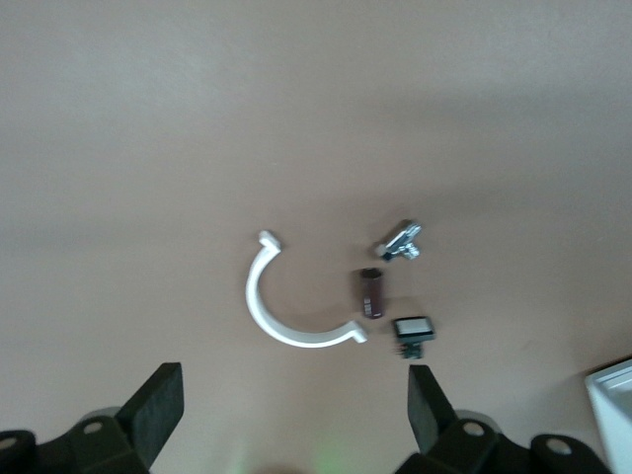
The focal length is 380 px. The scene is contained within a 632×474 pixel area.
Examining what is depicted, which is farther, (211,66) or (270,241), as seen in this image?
(270,241)

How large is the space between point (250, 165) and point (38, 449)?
374 mm

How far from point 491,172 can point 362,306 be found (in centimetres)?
22.9

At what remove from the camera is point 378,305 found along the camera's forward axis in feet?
1.619

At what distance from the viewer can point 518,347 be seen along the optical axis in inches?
21.79

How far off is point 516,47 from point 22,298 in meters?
0.677

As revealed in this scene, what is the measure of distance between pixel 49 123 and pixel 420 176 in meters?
0.426

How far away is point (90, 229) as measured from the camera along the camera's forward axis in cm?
47.1

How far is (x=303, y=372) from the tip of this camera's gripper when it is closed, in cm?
41.8

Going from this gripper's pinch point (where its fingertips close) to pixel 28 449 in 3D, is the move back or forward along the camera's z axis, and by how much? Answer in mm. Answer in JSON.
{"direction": "back", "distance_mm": 68}

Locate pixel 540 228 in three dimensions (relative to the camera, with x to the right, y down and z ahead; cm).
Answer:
(28.3, -1.6, 48.5)

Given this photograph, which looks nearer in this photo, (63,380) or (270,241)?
(270,241)

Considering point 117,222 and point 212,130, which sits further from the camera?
point 117,222

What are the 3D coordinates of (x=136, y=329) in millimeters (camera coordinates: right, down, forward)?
(-253, 122, 527)

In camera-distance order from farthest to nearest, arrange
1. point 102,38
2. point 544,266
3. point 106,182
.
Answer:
1. point 544,266
2. point 106,182
3. point 102,38

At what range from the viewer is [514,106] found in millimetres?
429

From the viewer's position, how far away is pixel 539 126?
0.438 metres

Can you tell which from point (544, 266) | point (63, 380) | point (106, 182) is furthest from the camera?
point (63, 380)

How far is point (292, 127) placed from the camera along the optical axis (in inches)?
17.03

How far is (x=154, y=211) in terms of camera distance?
465 mm

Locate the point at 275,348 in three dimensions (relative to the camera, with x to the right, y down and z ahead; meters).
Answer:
(-0.063, 0.152, 0.544)

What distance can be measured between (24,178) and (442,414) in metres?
0.522

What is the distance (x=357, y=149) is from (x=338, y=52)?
10.5 cm

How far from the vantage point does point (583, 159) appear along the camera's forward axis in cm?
45.4

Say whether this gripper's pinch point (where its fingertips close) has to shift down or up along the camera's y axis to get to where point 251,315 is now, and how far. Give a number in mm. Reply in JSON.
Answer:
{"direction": "down", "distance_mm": 39}

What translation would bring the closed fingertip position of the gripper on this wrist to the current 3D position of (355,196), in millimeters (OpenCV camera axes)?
(54, -117, 299)

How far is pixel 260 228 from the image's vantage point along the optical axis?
1.562 feet
